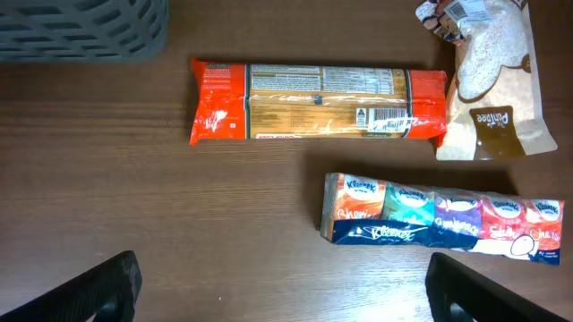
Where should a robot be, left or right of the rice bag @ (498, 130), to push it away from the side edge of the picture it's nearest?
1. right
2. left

1

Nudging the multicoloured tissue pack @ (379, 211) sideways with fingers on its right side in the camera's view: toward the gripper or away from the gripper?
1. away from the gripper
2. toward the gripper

2

